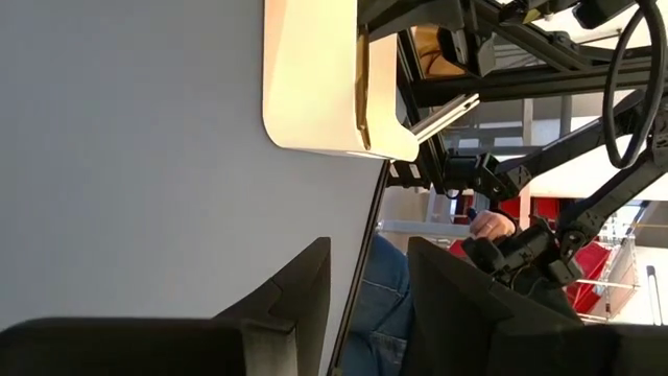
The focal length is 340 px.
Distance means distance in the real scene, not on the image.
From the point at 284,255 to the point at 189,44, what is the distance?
171 millimetres

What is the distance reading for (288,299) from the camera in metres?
0.065

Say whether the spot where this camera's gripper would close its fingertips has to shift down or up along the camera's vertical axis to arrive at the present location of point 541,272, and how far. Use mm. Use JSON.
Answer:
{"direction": "down", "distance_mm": 112}

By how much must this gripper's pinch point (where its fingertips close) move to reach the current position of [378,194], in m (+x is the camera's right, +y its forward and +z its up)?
(0.045, 0.347, 0.015)

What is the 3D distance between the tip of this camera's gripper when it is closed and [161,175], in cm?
13.4

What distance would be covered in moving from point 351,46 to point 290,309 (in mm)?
187

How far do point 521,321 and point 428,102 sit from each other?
497 mm

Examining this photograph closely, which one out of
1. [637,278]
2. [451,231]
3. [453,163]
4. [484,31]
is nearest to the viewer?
[484,31]

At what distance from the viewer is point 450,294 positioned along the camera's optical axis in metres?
0.075

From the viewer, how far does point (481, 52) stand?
0.938 ft

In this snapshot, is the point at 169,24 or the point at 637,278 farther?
the point at 637,278

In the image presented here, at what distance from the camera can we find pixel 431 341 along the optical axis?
0.087m

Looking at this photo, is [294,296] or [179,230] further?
[179,230]

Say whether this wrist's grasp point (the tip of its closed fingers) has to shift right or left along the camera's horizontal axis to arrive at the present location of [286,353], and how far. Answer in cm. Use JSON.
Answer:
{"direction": "left", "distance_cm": 1.8}

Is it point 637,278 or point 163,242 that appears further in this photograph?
point 637,278

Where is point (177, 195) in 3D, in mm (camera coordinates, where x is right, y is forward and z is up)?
(-92, 195, -2)

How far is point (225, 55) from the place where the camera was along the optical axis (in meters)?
0.221

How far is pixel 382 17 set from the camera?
233mm

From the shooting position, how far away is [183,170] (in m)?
0.197

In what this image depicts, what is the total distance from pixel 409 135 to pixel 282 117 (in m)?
0.129

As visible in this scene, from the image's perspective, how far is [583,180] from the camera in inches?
108.56

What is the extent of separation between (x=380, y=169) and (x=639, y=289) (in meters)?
3.042

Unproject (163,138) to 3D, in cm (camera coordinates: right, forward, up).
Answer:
(-9.6, 18.5, 2.9)

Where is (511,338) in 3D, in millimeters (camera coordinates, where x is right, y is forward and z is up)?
(28, 54, -24)

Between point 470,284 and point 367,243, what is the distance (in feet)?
1.205

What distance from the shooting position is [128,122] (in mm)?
168

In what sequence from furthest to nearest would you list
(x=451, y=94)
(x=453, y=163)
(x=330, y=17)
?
(x=453, y=163) → (x=451, y=94) → (x=330, y=17)
